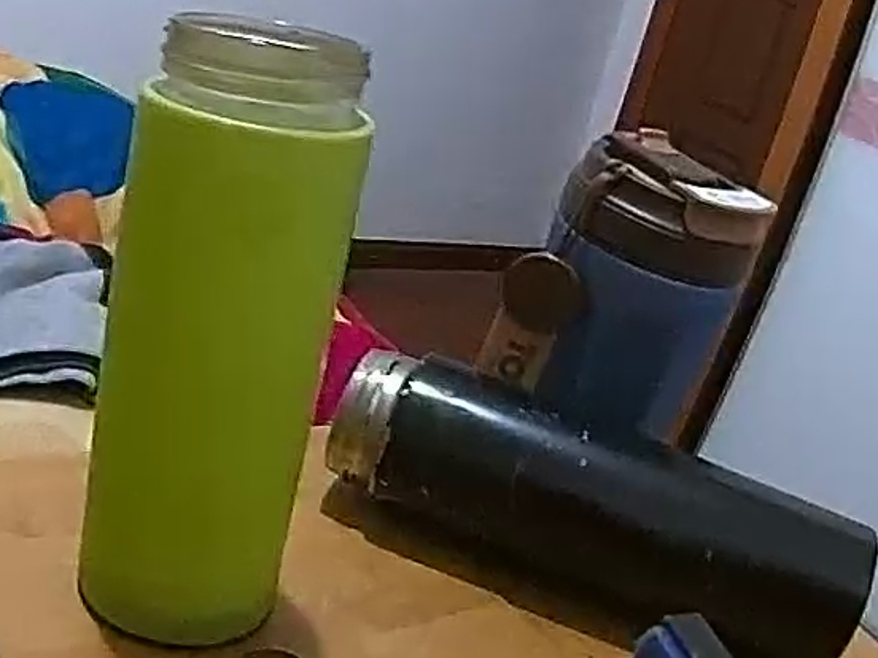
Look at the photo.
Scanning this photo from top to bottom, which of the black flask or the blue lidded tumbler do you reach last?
The black flask.

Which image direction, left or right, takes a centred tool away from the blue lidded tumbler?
Left.

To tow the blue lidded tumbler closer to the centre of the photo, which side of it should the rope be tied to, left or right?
Left.

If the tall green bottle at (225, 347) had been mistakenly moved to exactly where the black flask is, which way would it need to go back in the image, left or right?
Left.

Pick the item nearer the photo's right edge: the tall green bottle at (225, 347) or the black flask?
The black flask.

